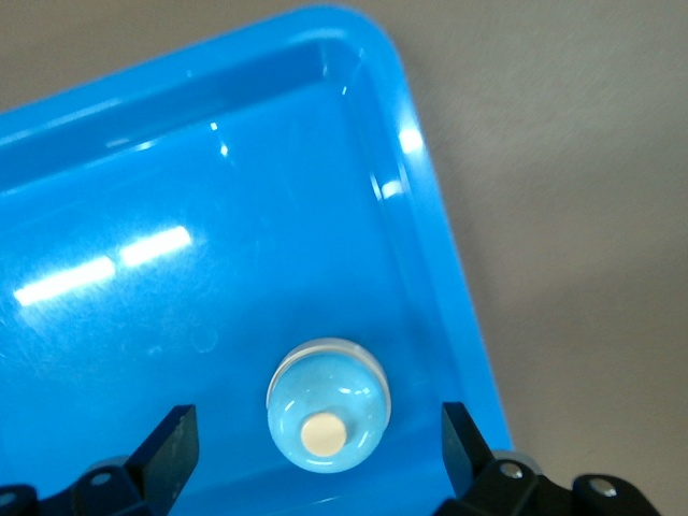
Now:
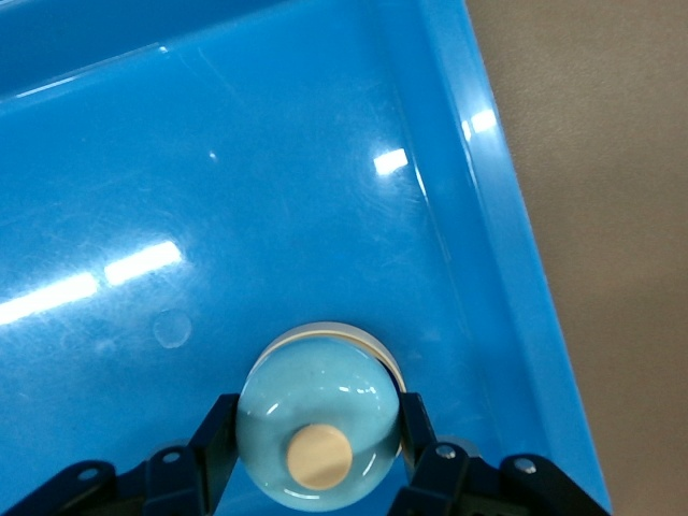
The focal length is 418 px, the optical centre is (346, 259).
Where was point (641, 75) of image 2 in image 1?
[557, 147]
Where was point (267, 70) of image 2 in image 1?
[271, 145]
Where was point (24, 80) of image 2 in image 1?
[92, 155]
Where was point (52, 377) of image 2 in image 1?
[116, 373]
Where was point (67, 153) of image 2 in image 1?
[123, 207]
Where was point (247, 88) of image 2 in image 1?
[257, 159]
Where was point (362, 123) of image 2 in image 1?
[344, 185]
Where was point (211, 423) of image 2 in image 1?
on the gripper
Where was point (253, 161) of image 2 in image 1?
[262, 214]
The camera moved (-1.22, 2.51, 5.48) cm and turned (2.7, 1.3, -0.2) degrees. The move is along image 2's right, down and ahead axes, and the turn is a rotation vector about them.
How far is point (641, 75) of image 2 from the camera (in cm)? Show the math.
Match in image 1: (557, 147)
Lens distortion: small
Without the rotation = (557, 147) rotated by (-2.7, -1.3, 0.2) degrees = (543, 170)
Disparity in x = 543 - 641 = -98 px
Pixels from centre = 543 - 346 = 197 px
Depth = (focal length * move right - pixels from centre * move ahead) / disparity = (418 * (-1.22) - 197 * 5.48) / (-98) = (-509.96 - 1079.56) / (-98) = -1589.52 / (-98) = 16.2 cm
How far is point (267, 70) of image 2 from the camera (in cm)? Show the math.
Match in image 1: (271, 145)
Lens distortion: small
Without the rotation = (271, 145) rotated by (-2.7, -1.3, 0.2) degrees = (262, 165)
Disparity in y = 165 - 70 = 95 px
Pixels from centre = 165 - 259 = -94 px
Depth = (focal length * move down - pixels from centre * move ahead) / disparity = (418 * 2.51 - (-94) * 5.48) / 95 = (1049.18 - (-515.12)) / 95 = 1564.3 / 95 = 16.5 cm
